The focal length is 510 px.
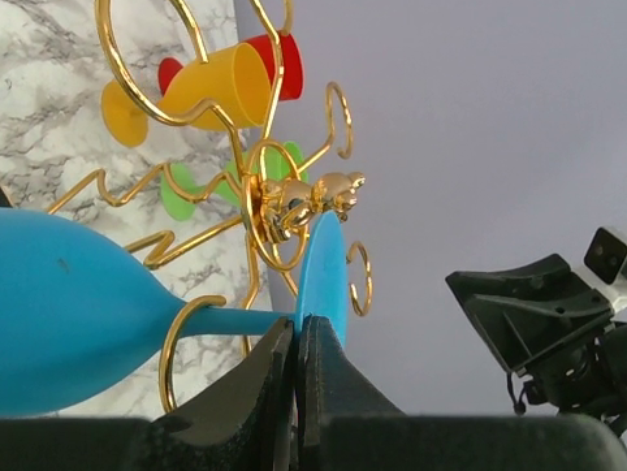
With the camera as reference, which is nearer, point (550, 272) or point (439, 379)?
point (550, 272)

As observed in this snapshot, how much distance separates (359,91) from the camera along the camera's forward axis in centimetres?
85.5

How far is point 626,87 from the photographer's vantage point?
0.702m

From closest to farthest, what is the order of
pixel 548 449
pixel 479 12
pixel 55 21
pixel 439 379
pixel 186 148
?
pixel 548 449 → pixel 55 21 → pixel 186 148 → pixel 479 12 → pixel 439 379

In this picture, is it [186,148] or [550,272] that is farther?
[186,148]

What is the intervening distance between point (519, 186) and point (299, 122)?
1.248 feet

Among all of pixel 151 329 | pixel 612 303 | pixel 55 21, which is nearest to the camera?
pixel 151 329

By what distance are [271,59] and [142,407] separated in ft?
1.405

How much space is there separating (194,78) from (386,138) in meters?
0.403

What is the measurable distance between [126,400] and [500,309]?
399mm

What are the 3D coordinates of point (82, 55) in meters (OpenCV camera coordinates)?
(-0.240, -0.186, 0.541)

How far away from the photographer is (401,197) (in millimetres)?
844

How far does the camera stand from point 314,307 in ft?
0.486

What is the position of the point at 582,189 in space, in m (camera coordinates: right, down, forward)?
(0.392, -0.067, 0.736)

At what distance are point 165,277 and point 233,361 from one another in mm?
195

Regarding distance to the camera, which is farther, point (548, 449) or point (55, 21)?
point (55, 21)

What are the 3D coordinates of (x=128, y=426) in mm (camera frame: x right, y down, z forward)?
(-12, 13, 33)

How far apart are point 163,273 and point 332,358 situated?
0.554 meters

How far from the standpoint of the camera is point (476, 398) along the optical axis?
32.45 inches

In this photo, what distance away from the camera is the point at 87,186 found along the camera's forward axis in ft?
1.728

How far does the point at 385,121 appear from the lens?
84.2 cm

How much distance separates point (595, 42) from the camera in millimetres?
714

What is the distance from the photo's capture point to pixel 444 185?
815mm
